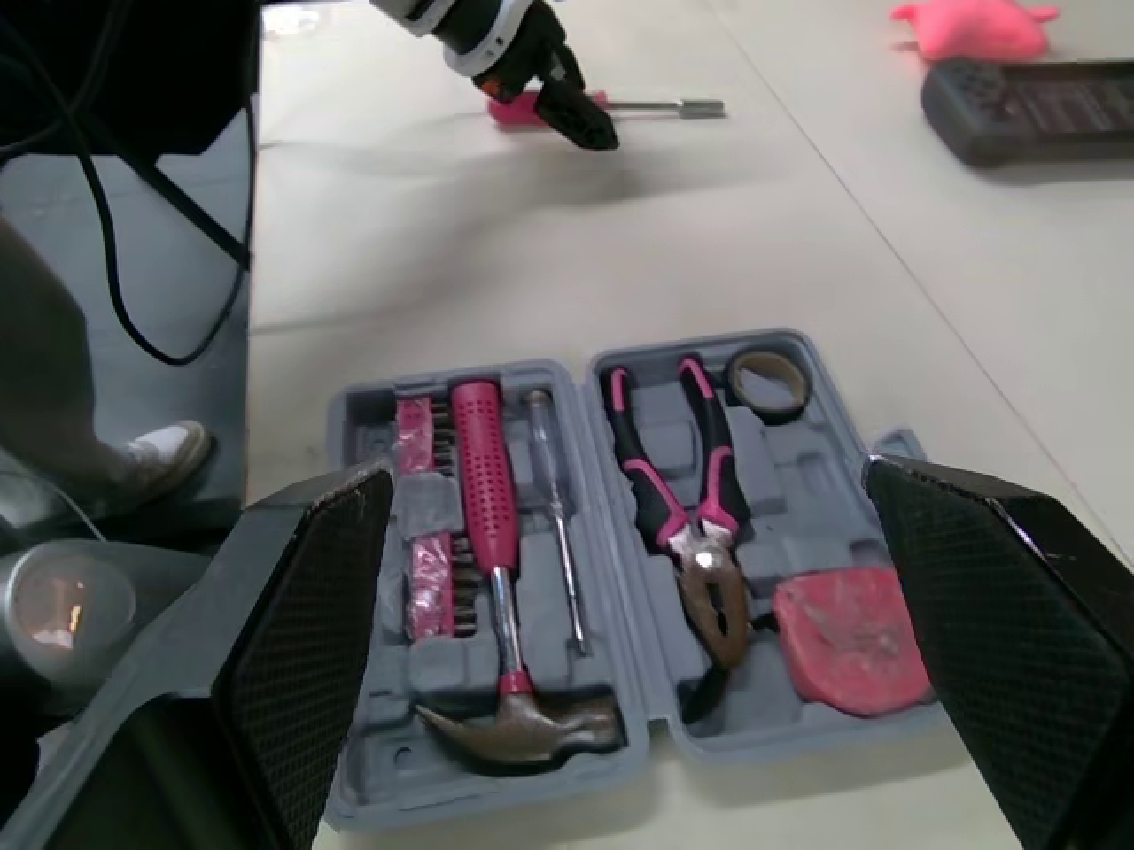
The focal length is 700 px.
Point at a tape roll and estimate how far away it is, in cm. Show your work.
Location: (768, 376)
Edges: (736, 356), (801, 411)
Span in the image = √((801 - 736)² + (411 - 356)²) = 85 px
Real span ≈ 4.4 cm
Distance = focal length × real span / span in the image = 700 × 4.4 / 85 = 36.2 cm
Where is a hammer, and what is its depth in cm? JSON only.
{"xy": [488, 530], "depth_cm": 30.4}
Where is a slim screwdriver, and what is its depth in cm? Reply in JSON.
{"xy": [548, 468], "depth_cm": 32.8}
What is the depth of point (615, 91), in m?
0.540
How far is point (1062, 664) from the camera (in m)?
0.063
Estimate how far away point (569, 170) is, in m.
0.479
